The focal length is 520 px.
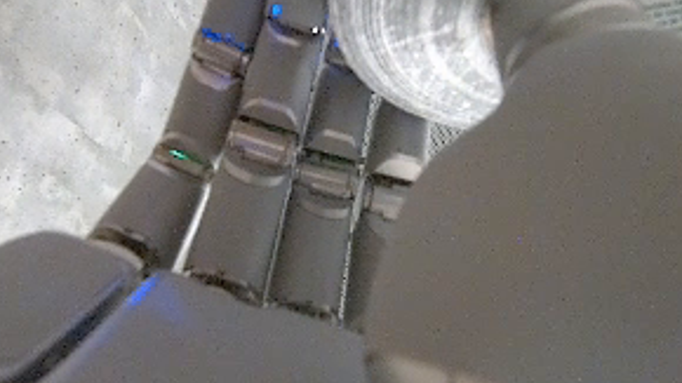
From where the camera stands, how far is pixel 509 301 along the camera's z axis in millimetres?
47

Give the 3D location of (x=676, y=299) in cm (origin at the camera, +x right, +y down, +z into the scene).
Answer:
(2.8, 0.8, 4.4)

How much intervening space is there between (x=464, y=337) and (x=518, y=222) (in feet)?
0.04

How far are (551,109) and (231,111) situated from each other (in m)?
0.08

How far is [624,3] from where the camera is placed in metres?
0.08

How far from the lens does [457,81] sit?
112 millimetres

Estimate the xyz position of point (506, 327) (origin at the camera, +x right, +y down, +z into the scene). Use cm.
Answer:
(1.4, 1.1, 4.5)

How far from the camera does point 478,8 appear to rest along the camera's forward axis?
9.0cm

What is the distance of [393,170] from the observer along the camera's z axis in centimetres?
13.6

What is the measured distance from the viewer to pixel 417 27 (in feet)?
0.30

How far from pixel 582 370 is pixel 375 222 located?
0.09 meters

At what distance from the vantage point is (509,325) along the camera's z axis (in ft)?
0.15

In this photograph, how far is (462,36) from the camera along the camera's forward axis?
0.10m

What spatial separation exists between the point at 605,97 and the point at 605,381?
1.12 inches

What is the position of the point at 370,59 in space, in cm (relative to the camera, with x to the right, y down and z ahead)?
(0.6, -2.4, 10.2)

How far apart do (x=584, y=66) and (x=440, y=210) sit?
2.5 centimetres

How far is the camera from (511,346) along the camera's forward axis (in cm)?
4.4
